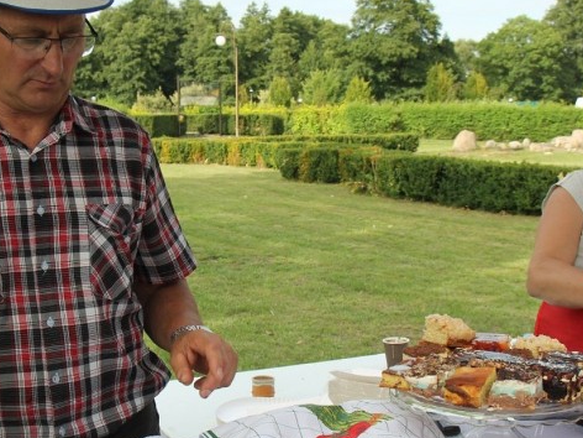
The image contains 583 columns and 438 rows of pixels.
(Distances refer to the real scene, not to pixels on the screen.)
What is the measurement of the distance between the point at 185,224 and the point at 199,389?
11.4 m

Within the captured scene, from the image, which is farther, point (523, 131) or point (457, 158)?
point (523, 131)

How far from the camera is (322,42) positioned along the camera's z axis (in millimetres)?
61612

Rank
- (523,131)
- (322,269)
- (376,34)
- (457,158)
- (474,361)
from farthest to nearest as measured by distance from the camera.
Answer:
(376,34), (523,131), (457,158), (322,269), (474,361)

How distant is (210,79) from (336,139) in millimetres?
32948

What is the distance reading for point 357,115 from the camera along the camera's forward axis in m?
37.0

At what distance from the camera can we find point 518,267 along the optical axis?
10212 mm

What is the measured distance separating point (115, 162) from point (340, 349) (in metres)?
4.96

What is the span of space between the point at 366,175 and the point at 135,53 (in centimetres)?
3941

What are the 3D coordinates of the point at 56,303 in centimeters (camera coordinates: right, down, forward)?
(-55, 20, 194)

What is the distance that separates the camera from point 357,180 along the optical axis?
1834 centimetres

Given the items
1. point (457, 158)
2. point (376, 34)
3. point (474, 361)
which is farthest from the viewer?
point (376, 34)

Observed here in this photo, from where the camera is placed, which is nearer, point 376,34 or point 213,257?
point 213,257

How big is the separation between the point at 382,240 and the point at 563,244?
9.43 m

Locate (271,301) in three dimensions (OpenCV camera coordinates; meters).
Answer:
(-0.21, 0.84, 8.49)

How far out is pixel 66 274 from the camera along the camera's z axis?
196 cm

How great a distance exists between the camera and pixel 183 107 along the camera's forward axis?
165 ft

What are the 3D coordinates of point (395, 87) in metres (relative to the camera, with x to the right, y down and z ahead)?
(7.38, -9.33, 60.05)

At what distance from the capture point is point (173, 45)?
56790 millimetres

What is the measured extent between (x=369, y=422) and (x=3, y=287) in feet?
2.91

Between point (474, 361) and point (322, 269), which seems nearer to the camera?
point (474, 361)

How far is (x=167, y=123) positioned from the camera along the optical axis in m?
39.0

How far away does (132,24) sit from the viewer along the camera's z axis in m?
55.8
